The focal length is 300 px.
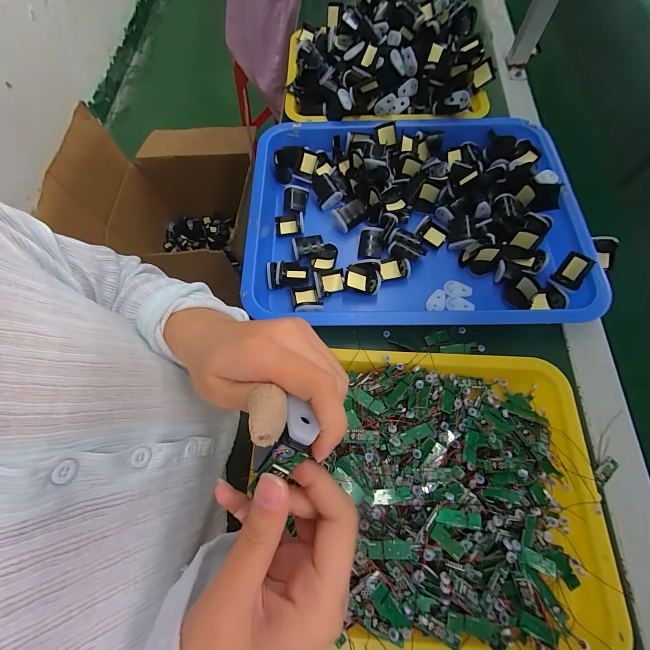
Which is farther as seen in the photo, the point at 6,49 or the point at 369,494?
the point at 6,49

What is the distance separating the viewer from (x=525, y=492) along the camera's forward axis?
0.29 metres

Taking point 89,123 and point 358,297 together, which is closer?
point 358,297

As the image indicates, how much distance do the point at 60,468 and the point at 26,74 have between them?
1.98m

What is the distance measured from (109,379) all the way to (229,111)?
200.4 centimetres

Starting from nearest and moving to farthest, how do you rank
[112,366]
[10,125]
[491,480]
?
[112,366]
[491,480]
[10,125]

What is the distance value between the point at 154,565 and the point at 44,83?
2.04m

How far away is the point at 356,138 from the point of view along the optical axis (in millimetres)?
475

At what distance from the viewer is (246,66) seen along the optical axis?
1.00 metres

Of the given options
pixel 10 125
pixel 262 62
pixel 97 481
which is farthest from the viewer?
pixel 10 125

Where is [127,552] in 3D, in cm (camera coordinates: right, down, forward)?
(-11.2, 12.9, 17.2)

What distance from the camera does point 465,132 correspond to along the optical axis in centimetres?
47.0

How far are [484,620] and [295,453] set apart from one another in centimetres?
26.5

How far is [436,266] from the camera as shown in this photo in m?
0.42

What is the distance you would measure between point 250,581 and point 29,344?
165mm

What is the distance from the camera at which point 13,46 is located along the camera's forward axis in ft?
4.12

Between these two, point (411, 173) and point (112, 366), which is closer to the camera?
point (112, 366)

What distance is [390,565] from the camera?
0.26 m

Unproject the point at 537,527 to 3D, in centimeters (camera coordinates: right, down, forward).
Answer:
(19.5, 18.7, 27.9)

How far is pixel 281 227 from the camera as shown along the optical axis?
0.45m

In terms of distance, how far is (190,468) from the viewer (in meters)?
0.22

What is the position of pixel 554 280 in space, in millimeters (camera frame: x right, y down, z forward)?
(294, -57, 389)

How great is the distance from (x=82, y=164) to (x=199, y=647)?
106.9 cm
